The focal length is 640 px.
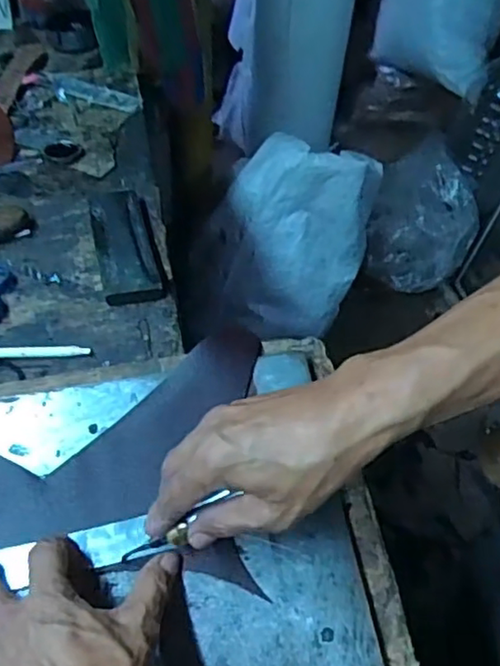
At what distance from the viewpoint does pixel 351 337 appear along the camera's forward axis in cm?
180.3

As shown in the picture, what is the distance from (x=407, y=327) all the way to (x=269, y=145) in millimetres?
872

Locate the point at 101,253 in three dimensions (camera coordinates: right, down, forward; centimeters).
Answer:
(-14.0, -7.4, 60.9)

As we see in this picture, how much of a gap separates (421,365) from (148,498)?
0.682 ft

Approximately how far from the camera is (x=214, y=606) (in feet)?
1.246

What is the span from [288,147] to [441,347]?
827mm

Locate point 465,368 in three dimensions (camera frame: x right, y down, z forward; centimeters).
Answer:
(10.9, 1.8, 32.0)

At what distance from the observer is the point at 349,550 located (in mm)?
399

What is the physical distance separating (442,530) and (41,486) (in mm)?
1161

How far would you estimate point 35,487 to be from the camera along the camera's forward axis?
433mm

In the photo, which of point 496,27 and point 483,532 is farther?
point 496,27

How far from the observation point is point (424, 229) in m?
1.561

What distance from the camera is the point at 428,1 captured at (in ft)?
5.258

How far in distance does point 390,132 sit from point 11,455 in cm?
167.9

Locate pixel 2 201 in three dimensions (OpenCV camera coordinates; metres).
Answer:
(-0.253, -0.134, 0.665)

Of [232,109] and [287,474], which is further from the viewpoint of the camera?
[232,109]

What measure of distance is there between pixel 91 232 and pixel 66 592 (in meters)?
0.388

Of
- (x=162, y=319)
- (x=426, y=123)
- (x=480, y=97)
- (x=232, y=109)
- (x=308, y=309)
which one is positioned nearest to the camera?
(x=162, y=319)

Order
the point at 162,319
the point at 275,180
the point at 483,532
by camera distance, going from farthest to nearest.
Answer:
the point at 483,532, the point at 275,180, the point at 162,319

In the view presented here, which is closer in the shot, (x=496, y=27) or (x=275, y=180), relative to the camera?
(x=275, y=180)

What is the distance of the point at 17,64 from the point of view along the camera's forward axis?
33.68 inches

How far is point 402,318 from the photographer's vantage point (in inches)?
70.82

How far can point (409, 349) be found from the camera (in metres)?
0.334
